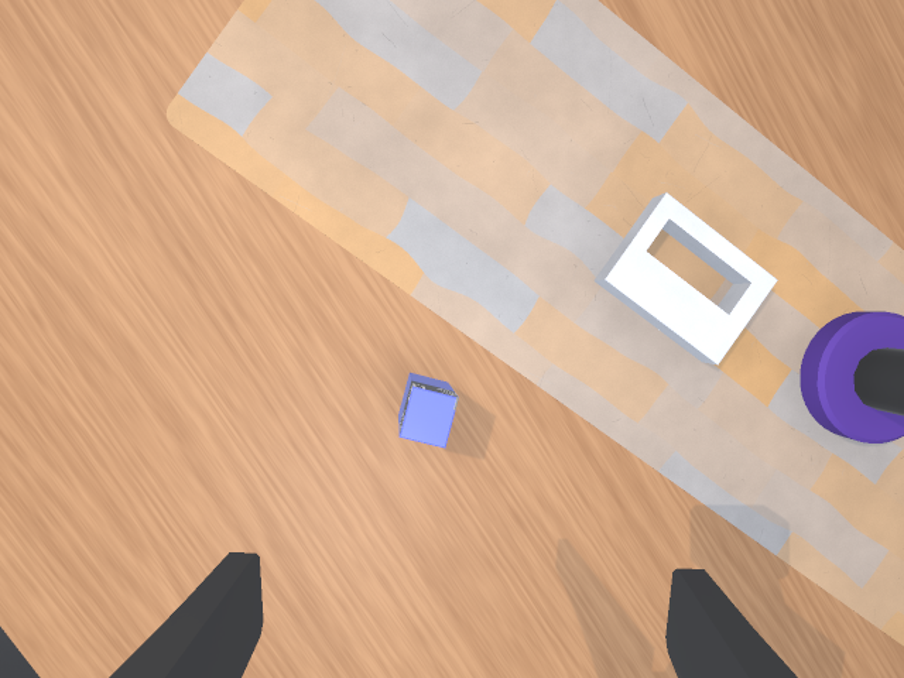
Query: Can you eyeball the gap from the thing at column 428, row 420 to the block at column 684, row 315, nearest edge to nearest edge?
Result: ~0.118 metres
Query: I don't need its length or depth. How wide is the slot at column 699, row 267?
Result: ~0.025 metres
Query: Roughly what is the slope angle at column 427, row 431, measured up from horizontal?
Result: ~0°
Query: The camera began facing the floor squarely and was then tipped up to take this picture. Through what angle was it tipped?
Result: ~7°
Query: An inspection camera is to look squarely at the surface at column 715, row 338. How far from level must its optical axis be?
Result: ~90°
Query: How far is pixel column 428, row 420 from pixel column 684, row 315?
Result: ~0.182 metres
